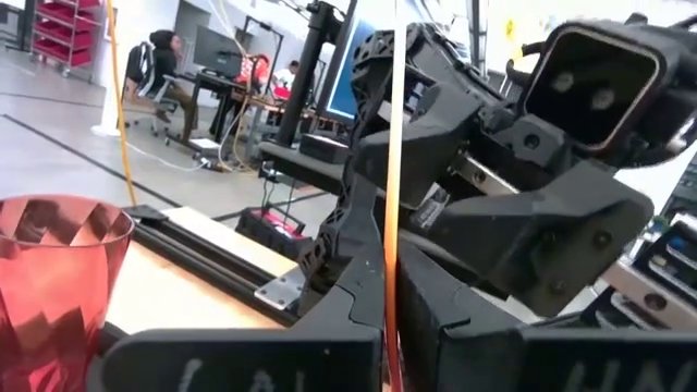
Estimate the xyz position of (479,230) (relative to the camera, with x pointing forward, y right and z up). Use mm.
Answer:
(109, 40, -9)

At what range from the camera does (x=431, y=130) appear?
15.3 centimetres

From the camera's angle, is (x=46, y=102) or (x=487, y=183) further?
(x=46, y=102)

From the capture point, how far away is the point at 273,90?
16.461 ft

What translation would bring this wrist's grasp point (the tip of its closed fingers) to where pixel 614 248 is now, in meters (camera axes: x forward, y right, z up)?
(0.015, 0.084, 0.001)

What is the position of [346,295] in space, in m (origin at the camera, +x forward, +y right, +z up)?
(0.070, -0.001, -0.019)

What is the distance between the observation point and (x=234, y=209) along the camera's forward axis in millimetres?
3157

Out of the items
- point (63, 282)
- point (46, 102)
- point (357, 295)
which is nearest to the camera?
point (357, 295)

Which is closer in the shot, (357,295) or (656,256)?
(357,295)

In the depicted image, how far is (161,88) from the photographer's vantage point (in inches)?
184.95

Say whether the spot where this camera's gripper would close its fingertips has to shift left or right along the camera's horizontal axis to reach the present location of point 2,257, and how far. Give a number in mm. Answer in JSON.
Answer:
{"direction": "left", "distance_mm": 241}

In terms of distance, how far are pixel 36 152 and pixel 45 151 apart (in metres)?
0.085

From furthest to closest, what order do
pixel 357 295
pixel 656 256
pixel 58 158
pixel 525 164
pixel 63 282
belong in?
pixel 58 158
pixel 63 282
pixel 525 164
pixel 656 256
pixel 357 295

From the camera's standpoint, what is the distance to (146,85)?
15.601ft

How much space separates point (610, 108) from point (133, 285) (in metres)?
0.526

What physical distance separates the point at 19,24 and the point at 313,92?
22.618ft

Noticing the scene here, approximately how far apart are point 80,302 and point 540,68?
0.339 metres

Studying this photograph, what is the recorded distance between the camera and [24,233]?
0.911 ft

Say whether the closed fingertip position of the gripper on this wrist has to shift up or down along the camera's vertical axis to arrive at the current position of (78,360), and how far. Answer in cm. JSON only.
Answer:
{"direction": "down", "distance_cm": 11.3}

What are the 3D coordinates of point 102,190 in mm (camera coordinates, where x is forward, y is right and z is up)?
(2649, -1885, 74)

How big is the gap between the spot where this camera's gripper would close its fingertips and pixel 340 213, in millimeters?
359

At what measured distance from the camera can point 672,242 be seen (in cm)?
13.3

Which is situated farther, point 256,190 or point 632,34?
point 256,190

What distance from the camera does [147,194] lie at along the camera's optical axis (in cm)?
285.3

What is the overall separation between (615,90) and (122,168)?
3.764 metres

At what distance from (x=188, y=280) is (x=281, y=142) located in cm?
58.0

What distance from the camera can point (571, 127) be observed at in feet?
0.547
